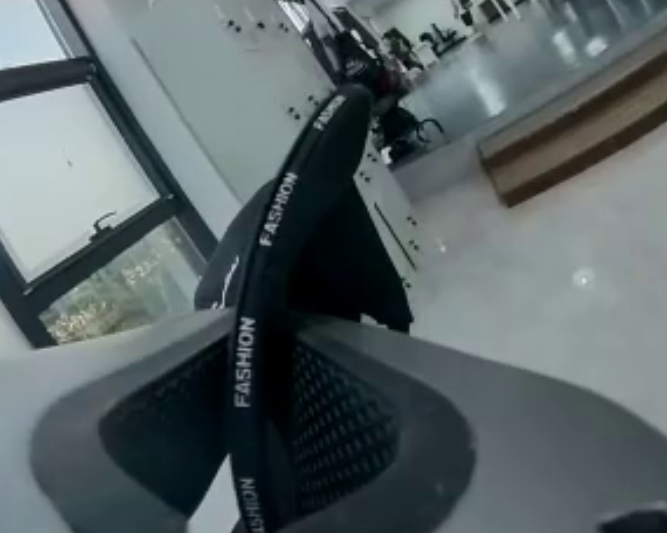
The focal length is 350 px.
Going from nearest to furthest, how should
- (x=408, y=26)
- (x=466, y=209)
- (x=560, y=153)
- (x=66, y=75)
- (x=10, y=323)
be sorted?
(x=10, y=323), (x=66, y=75), (x=560, y=153), (x=466, y=209), (x=408, y=26)

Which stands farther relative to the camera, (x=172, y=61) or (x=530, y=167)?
(x=530, y=167)

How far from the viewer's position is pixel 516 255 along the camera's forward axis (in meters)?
1.661

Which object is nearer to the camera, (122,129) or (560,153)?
(122,129)

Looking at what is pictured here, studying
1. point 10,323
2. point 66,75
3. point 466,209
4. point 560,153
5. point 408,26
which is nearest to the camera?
point 10,323

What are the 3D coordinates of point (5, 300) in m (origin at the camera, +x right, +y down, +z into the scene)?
(-1.037, 0.198, 0.903)

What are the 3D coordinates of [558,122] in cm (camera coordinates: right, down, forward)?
(139.2, -75.9, 189.6)

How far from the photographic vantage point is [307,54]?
5.934 feet

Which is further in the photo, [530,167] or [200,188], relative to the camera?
[530,167]

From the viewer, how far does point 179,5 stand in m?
1.077

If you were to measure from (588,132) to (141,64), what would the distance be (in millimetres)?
2409

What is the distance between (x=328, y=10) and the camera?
7.426 feet

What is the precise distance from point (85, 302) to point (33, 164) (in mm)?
594

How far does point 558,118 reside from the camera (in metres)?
1.885

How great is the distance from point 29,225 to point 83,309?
379 millimetres

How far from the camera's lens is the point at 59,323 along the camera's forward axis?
1.084 m

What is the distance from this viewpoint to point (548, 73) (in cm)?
233.3

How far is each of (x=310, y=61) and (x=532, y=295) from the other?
1636 mm

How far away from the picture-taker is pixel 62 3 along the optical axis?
113.7 cm

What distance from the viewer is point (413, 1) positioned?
255.02 inches

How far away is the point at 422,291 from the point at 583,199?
2.983 ft

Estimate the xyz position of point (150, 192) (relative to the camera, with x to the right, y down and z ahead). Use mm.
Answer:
(-887, -321, 1560)

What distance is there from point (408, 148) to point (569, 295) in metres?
1.924
